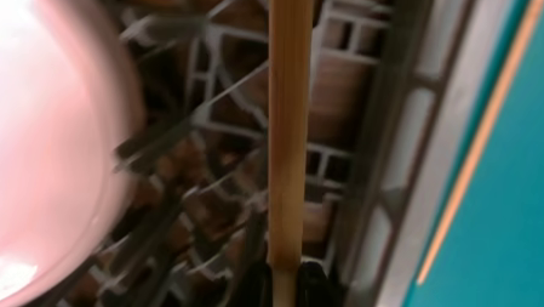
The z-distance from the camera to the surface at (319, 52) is 20.4cm.
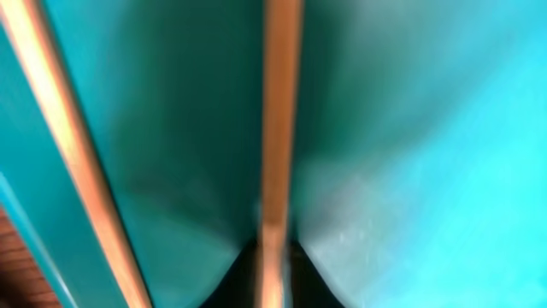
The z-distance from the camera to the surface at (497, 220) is 8.9cm.
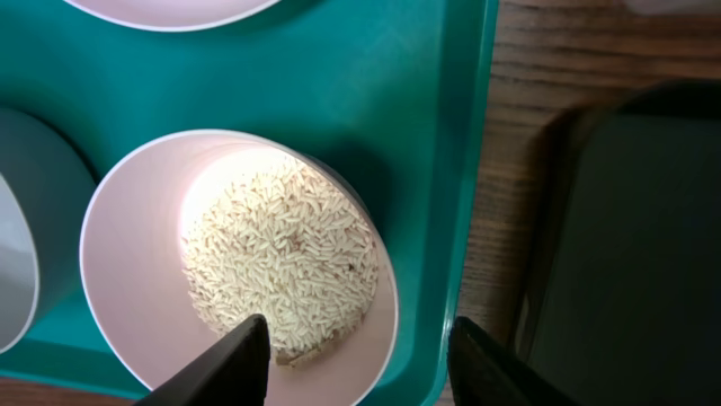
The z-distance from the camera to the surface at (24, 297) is 18.7cm.
